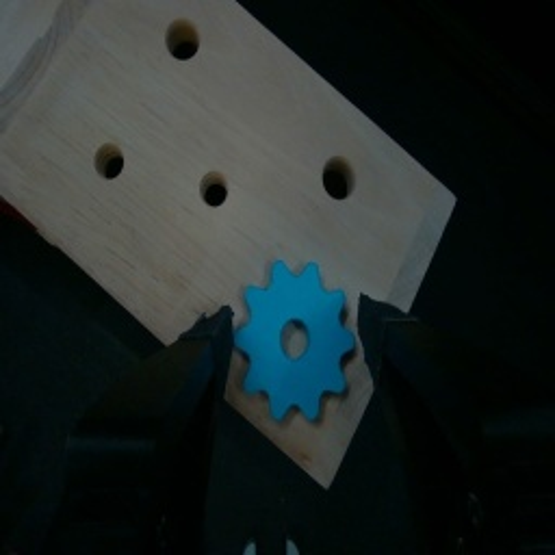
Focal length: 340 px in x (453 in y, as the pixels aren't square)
**Question:** Find which of the surface at (x=508, y=421) and the surface at (x=449, y=161) lies farther from the camera. Answer in a sentence.
**Answer:** Depth comparison of the surface at (x=508, y=421) and the surface at (x=449, y=161): the farther is the surface at (x=449, y=161).

**Question:** I want to know how far the surface at (x=371, y=517) is from the camera. Use m. Answer in a sentence.
**Answer:** The surface at (x=371, y=517) sits 0.255 meters from the camera.

**Question:** Tell me if the surface at (x=74, y=282) is nearer to the camera than 0.1 meters. Return a boolean.
**Answer:** False

**Question:** Does the gap between the lens and the surface at (x=469, y=207) exceed 0.2 meters? Return a boolean.
**Answer:** True

**Question:** In terms of distance from the camera, does the surface at (x=107, y=410) exceed the surface at (x=315, y=499)? Return a boolean.
**Answer:** False

